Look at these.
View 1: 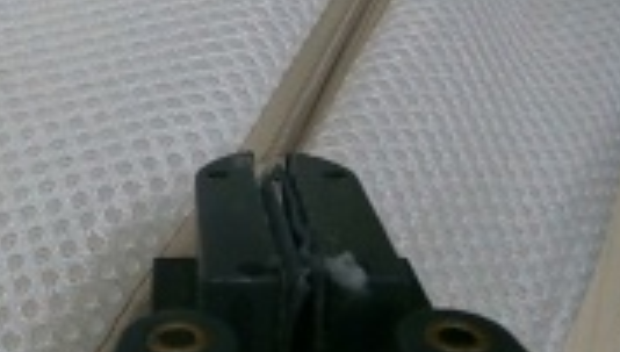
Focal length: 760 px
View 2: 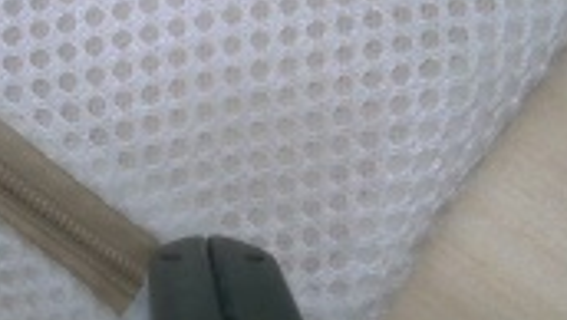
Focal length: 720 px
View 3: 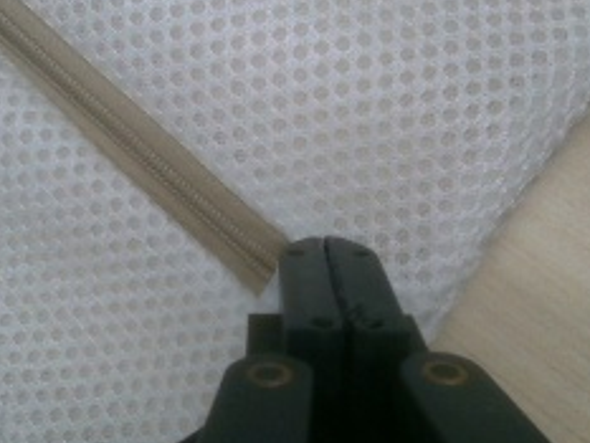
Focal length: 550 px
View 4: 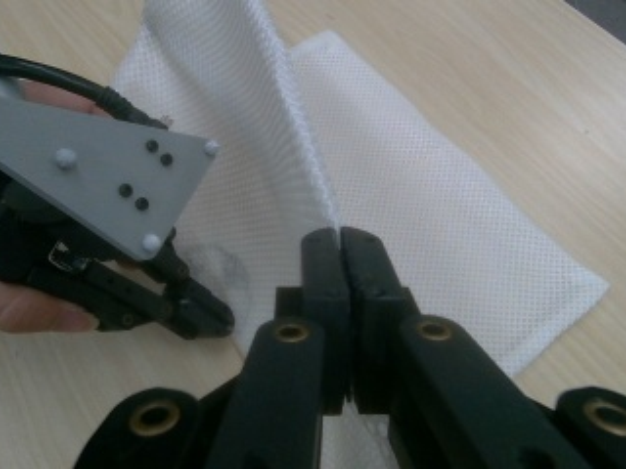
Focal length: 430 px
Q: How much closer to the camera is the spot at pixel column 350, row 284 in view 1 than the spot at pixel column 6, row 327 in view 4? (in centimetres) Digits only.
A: 8.7
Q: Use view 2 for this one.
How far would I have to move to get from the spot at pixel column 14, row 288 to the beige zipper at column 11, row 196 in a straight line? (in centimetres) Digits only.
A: 1.5
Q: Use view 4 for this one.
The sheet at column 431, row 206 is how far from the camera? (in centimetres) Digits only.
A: 30.6
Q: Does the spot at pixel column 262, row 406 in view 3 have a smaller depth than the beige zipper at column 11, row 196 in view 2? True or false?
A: True.
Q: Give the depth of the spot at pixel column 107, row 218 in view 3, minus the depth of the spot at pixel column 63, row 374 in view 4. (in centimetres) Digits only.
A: -12.5
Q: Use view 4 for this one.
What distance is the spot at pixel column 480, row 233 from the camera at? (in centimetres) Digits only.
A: 30.0
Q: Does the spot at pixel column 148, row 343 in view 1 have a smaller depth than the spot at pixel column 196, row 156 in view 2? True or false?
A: True.
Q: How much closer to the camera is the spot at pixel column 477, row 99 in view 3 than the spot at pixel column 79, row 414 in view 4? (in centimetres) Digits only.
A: 12.1
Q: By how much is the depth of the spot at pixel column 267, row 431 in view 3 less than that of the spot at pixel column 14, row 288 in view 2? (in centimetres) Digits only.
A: 5.2
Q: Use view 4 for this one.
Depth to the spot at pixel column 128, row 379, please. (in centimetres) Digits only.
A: 24.3
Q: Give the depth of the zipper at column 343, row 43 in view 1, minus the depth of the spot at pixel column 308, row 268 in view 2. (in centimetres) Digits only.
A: 6.9
